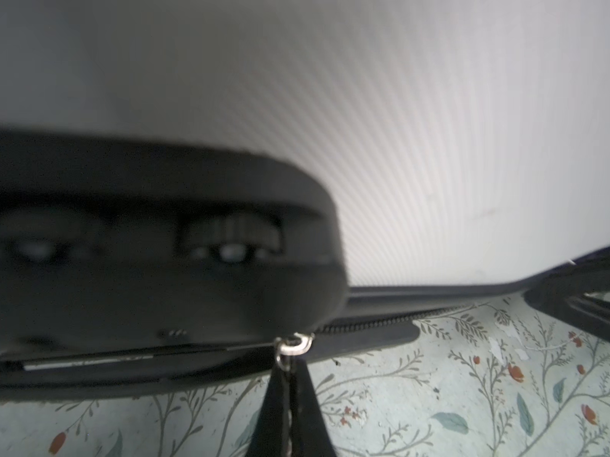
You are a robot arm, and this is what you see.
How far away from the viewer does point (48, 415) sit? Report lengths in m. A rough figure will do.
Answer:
0.13
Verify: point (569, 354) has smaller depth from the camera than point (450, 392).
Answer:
No.
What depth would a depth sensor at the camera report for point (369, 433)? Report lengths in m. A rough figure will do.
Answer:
0.16
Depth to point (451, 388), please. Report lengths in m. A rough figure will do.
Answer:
0.19
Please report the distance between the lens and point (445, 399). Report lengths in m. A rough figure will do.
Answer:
0.19
